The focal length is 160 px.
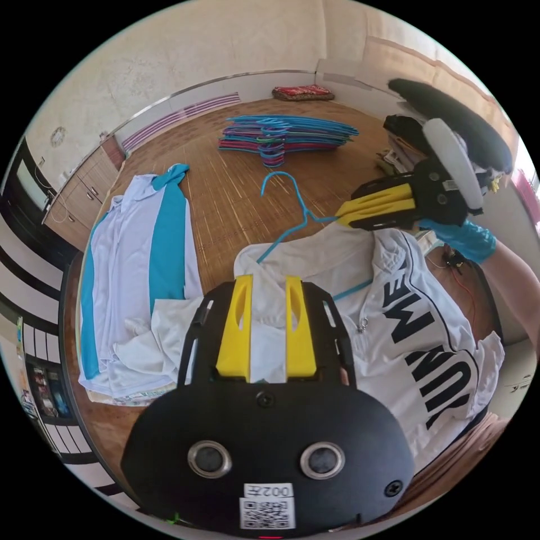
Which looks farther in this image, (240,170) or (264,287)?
(240,170)

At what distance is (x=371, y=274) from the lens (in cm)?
24.4

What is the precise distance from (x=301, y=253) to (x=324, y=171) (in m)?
0.29

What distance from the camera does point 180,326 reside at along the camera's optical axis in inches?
7.92

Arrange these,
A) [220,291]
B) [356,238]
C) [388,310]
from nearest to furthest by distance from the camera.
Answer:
[220,291] → [388,310] → [356,238]

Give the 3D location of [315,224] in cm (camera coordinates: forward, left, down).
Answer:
(30.4, -8.8, -10.0)

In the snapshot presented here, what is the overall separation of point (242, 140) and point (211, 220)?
355 millimetres

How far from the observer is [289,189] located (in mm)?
356

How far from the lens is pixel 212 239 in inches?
12.29

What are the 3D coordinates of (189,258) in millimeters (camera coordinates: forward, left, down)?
(298, 169, -31)

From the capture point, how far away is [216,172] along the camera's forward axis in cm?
42.3

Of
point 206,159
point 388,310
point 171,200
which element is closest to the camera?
point 388,310

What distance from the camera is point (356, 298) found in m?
0.23

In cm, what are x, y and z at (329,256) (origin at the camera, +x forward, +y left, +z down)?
(26.6, -10.1, -3.0)

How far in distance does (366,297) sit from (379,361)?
10.5 centimetres

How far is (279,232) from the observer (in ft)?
0.99

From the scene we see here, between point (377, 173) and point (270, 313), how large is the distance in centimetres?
53.2

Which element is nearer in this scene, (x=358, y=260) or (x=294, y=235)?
(x=358, y=260)

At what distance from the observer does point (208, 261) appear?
291mm

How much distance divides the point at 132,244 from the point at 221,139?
499 millimetres

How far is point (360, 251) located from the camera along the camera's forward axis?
0.848 feet

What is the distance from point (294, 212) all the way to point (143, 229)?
1.380 feet

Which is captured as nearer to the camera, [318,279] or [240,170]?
[318,279]
